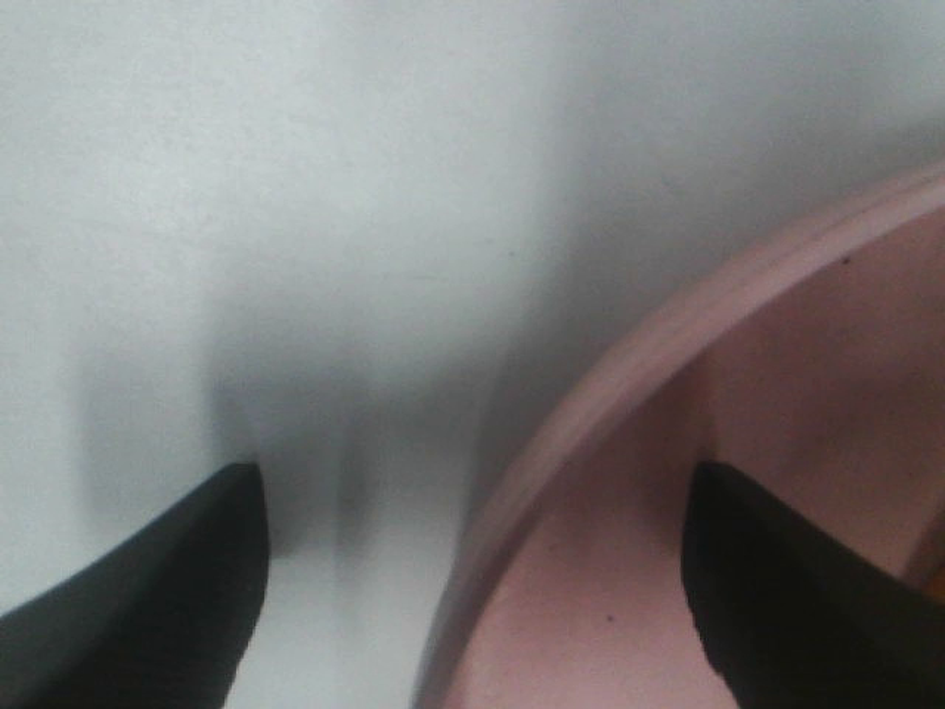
hand lined up w/ the pink plate seen at (798, 355) to within 1.2 in?
a. Yes
b. No
b. No
I want to know how far the pink plate seen at (798, 355) is from the camera.
a. 4.6 in
b. 2.5 in
a. 4.6 in
